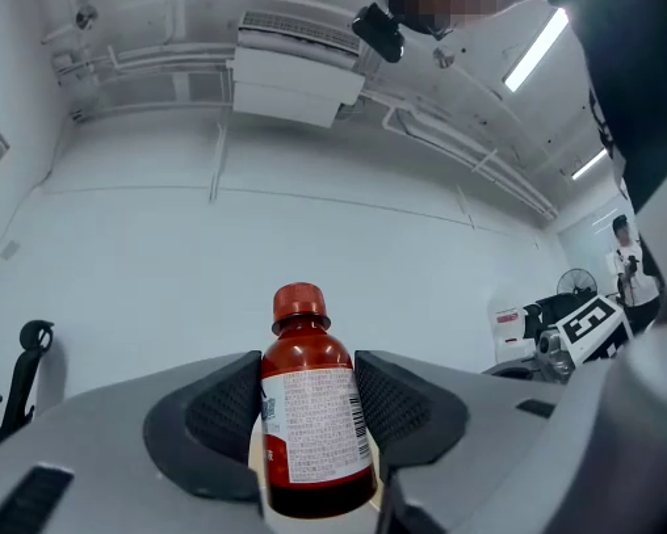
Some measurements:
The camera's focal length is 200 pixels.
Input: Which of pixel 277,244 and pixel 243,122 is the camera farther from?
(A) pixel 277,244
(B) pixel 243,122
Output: B
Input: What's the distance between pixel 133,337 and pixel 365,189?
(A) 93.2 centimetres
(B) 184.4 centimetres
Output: B
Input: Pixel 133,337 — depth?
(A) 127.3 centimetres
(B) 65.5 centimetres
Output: B
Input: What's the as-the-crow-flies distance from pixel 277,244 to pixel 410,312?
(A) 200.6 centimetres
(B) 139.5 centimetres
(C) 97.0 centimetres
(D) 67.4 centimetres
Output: C
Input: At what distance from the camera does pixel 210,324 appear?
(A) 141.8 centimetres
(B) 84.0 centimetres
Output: B
